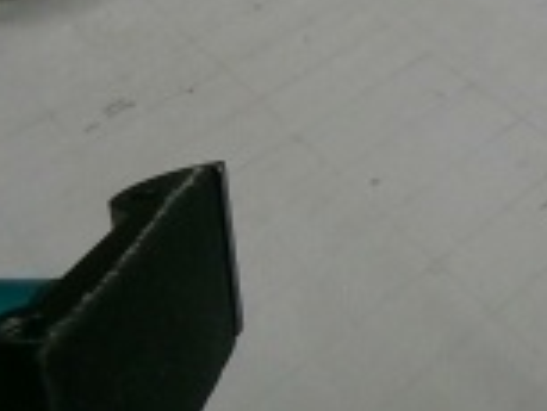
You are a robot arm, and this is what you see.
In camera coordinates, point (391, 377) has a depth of 16.5 cm.
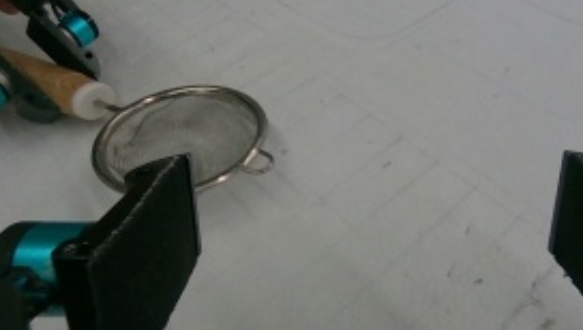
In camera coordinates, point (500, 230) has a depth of 16.5 cm.
